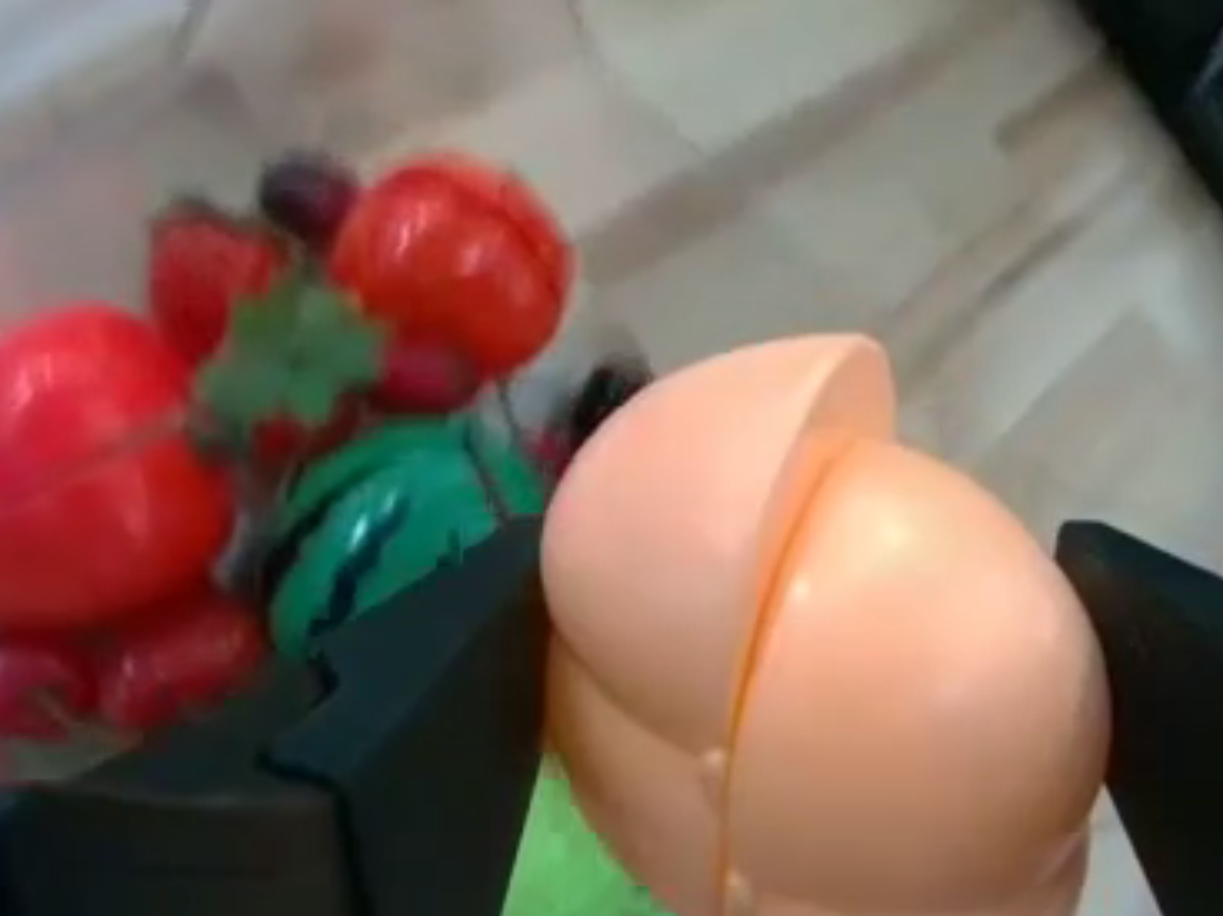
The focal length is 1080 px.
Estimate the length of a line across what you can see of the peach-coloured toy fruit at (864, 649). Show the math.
Physical size ≈ 4.8 cm
Endpoints: (548, 649), (1098, 649)
Size in the image = 1098 − 548 = 550 px
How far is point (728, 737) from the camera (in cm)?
8.6
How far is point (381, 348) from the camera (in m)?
0.23
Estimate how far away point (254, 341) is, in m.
0.22
